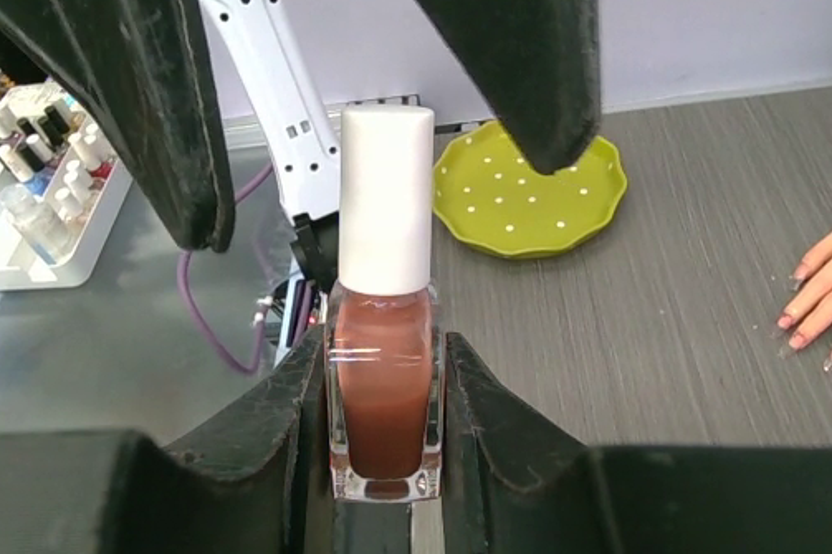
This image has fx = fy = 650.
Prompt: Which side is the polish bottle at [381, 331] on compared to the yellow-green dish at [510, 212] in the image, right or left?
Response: left

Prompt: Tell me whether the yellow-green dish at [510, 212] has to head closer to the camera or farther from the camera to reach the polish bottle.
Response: closer

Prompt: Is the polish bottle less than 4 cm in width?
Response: yes

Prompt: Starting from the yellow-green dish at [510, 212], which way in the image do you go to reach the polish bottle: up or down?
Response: down

